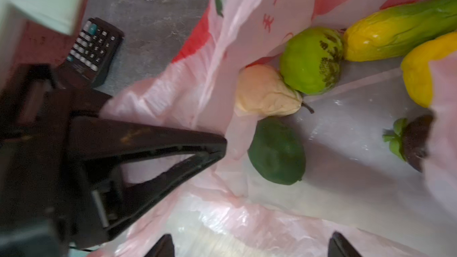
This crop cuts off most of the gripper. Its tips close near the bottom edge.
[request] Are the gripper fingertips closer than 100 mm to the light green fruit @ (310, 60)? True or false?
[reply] false
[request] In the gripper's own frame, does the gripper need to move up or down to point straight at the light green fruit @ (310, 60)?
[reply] up
